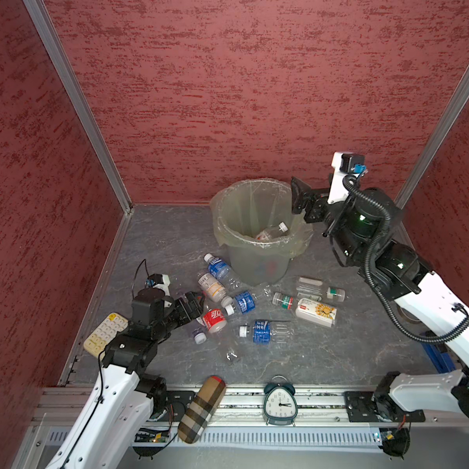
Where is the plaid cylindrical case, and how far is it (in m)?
(197, 415), 0.713 m
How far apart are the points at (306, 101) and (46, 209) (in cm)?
83.3
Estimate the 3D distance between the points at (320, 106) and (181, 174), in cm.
58.1
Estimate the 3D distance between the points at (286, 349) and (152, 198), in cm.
84.3
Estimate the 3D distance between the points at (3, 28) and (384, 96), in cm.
101.7
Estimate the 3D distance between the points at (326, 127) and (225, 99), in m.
0.35
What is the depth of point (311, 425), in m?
0.74
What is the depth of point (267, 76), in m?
0.84
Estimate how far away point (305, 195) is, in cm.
52.3
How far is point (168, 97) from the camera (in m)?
0.90
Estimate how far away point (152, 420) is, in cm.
72.4
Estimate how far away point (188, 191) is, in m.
1.22
